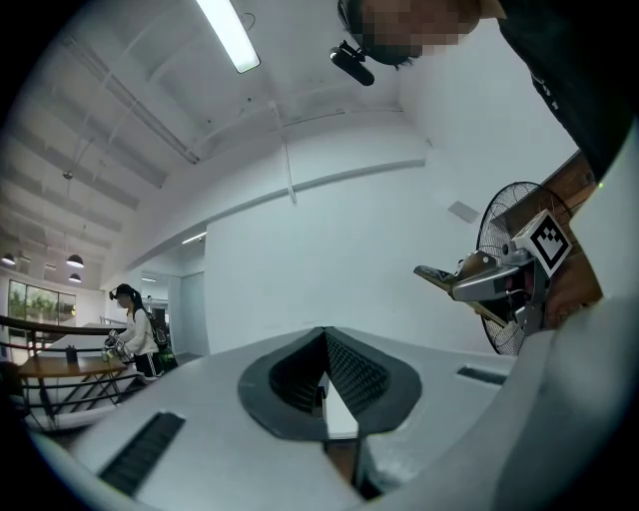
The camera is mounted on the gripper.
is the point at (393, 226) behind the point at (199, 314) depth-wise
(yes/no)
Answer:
No
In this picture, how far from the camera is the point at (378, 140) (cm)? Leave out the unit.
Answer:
125
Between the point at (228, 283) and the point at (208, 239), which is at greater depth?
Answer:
point at (208, 239)
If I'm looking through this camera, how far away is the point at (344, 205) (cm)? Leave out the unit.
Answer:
119
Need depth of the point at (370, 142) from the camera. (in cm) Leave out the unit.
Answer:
125
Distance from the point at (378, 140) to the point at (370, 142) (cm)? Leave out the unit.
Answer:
9
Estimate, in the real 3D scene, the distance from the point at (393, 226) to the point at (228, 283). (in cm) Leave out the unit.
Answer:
147
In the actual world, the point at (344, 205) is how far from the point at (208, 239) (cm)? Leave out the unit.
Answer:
144
